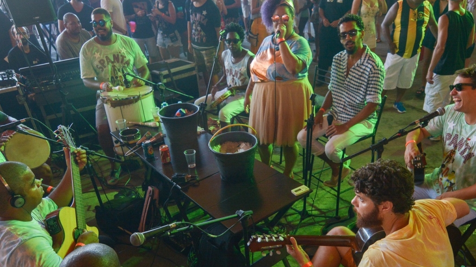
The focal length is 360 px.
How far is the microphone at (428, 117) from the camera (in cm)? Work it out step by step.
Edge pixels: (411, 124), (443, 107)
Physical span across the view ≈ 28.1 cm
Span in the image = sqrt((443 - 411)^2 + (124 - 107)^2) = 36 px
Distance from the camera = focal length * physical span / span in the image = 360 * 28.1 / 36 = 281.0 cm
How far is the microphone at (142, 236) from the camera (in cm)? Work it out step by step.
Edge pixels: (131, 244), (175, 222)
Physical span across the view ≈ 23.7 cm
Span in the image = sqrt((175 - 131)^2 + (244 - 222)^2) = 49 px
Distance from the camera = focal length * physical span / span in the image = 360 * 23.7 / 49 = 174.1 cm
